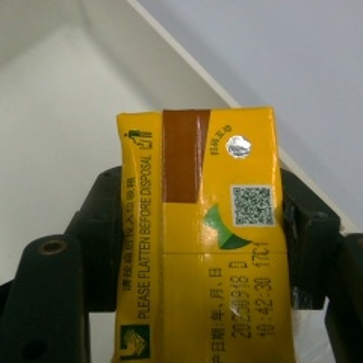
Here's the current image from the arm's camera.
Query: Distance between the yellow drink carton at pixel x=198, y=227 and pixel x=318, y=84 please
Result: Around 233mm.
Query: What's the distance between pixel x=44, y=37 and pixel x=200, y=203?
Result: Somewhere around 270mm.
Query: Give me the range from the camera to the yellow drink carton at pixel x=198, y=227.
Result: The camera is 82mm from the yellow drink carton at pixel x=198, y=227.
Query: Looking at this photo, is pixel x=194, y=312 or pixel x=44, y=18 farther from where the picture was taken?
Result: Pixel x=44, y=18 is deeper.
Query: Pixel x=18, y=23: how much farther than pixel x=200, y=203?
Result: About 177mm.
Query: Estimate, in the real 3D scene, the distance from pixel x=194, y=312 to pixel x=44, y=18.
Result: That's roughly 285mm.
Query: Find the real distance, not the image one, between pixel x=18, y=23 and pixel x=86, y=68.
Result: About 62mm.
